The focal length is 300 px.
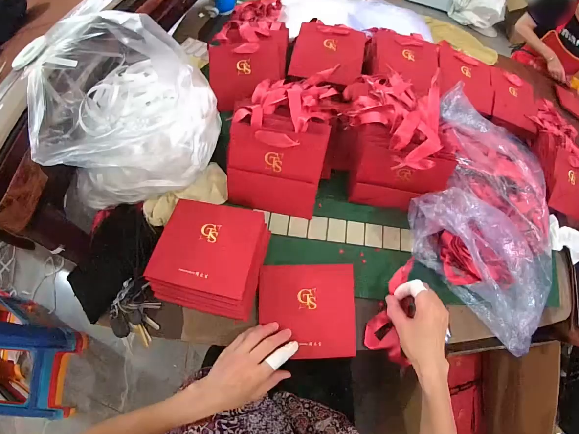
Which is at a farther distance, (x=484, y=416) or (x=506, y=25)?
(x=506, y=25)

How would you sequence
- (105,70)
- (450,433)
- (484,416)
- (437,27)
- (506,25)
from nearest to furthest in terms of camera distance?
1. (450,433)
2. (105,70)
3. (484,416)
4. (437,27)
5. (506,25)

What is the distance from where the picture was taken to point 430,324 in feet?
1.083

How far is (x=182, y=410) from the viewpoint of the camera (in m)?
0.320

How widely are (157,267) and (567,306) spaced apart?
76.2cm

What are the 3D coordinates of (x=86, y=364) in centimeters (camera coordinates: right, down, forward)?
(-69.9, 49.3, 76.2)

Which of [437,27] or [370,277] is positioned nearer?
[370,277]

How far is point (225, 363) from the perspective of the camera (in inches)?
13.94

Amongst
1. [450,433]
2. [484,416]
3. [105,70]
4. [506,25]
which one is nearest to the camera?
[450,433]

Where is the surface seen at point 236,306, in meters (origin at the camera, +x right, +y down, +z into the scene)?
(-0.070, 0.116, 0.376)

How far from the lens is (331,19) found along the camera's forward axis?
63.9 centimetres

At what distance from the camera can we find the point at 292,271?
1.453 ft

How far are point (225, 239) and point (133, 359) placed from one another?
0.695m

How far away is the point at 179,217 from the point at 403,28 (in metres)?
0.703

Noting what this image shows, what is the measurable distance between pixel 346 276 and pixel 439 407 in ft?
0.788

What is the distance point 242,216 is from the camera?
442 mm

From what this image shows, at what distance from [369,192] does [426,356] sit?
0.255 meters

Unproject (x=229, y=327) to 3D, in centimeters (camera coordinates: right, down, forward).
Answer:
(-10.6, 19.1, 49.5)

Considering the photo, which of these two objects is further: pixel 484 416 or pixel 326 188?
pixel 484 416

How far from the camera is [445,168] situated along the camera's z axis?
407 mm

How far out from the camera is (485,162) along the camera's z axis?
1.445 ft

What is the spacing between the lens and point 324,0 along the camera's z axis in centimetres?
64.1

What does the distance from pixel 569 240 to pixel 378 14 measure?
28.36 inches
